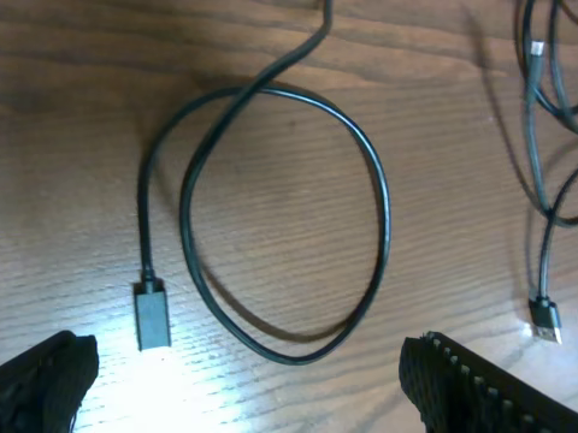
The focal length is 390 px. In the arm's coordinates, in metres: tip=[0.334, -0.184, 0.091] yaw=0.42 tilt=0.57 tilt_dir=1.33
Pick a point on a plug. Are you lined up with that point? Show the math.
Plug: pixel (544, 313)
Going straight down, the gripper lands at: (174, 283)
Offset right in the image: about 0.261 m
Offset up in the image: about -0.036 m
Image right, in the arm's axes = (cos(yaw), sin(yaw)) = (cos(0.42), sin(0.42)) = (0.913, 0.408)
Image up, in the arm's axes = (-sin(yaw), cos(yaw)) = (-0.408, 0.913)
Move = offset right * image right + offset up * image up = 0.261 * (0.913, 0.408) + (-0.036) * (-0.408, 0.913) = (0.253, 0.074) m
Goal = tip + move = (0.334, -0.184) + (0.253, 0.074) = (0.587, -0.110) m
Length of the move = sqrt(0.253^2 + 0.074^2) = 0.264 m
Lined up (within 0.02 m)? 0.264 >= 0.02, so no
